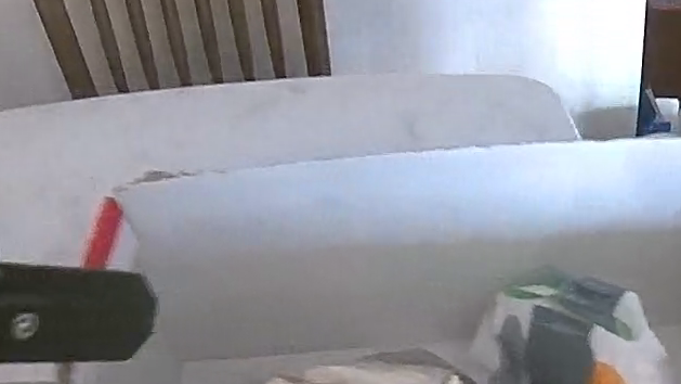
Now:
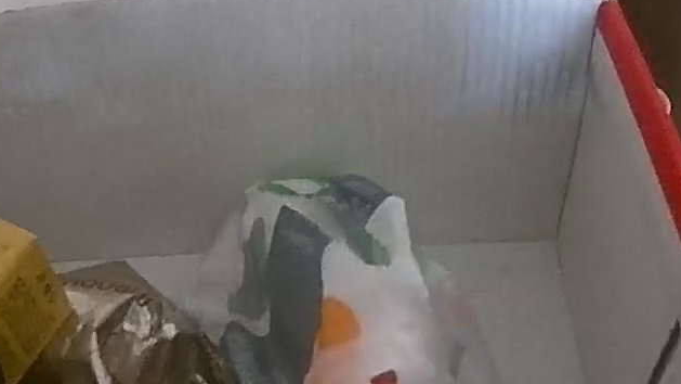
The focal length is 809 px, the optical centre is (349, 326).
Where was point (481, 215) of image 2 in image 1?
[660, 305]
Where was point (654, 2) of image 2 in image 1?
out of view
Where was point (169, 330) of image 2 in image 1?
out of view
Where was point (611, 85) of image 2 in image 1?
out of view
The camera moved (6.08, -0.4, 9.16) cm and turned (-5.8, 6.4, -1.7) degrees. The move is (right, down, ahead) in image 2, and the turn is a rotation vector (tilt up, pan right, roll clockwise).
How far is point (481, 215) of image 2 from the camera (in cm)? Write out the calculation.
Same point in image 1: (660, 305)
Lens distortion: too large to triangulate
Estimated depth ≈ 28.8 cm
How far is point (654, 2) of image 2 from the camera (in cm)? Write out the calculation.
Same point in image 1: out of view, so can't triangulate
Estimated depth ≈ 185.8 cm
